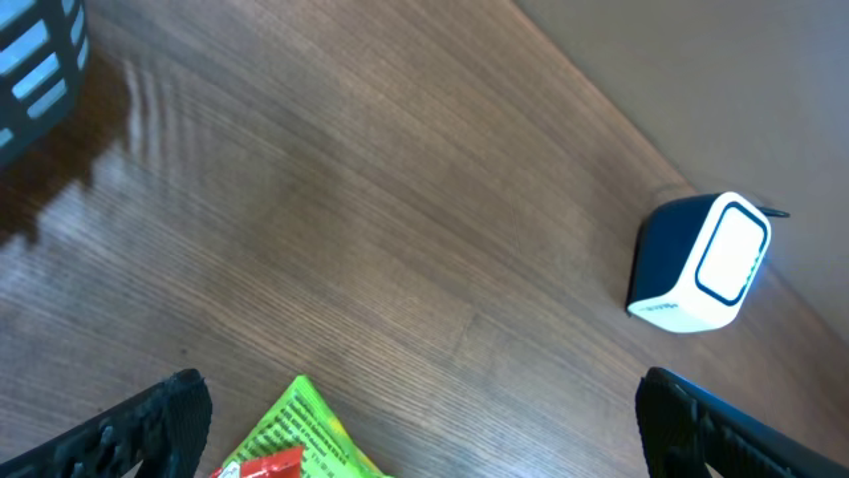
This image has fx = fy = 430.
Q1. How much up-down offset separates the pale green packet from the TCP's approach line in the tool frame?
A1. down 0.118 meters

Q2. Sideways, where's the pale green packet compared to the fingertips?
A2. left 0.068 meters

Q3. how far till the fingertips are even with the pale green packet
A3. 0.094 meters

